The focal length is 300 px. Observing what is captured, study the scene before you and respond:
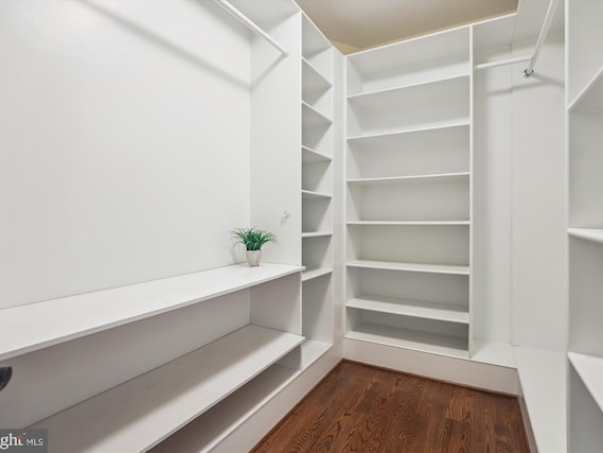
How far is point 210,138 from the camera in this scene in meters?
1.79

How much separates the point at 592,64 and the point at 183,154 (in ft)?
5.75

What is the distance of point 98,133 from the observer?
1279 mm

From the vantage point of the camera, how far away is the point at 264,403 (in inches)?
61.0

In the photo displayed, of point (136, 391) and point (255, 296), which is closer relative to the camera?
point (136, 391)

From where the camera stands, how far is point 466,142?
7.64 ft

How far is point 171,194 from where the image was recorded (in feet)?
5.14

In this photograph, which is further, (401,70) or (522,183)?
(401,70)

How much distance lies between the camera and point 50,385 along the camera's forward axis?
3.71ft

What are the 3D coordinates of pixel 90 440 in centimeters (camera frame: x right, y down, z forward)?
(-70, 72, 104)

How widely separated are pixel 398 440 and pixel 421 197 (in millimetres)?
1734

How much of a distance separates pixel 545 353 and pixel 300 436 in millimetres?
1796

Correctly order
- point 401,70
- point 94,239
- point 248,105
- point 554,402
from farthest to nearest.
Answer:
point 401,70 → point 248,105 → point 554,402 → point 94,239

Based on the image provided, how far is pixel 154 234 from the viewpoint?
1.49 m

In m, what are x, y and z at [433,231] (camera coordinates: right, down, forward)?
(1.11, 0.04, 2.46)

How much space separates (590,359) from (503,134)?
1.82 metres

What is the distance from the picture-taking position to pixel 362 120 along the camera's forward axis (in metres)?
2.70

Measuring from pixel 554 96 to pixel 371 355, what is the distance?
7.64 ft

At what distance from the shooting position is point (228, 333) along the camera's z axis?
1905 millimetres

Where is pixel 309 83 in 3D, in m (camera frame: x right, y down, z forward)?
(0.07, -1.06, 2.23)

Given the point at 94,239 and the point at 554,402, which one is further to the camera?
the point at 554,402

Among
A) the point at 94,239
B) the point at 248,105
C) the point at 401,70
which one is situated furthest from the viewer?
the point at 401,70

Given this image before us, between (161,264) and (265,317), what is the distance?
79 centimetres
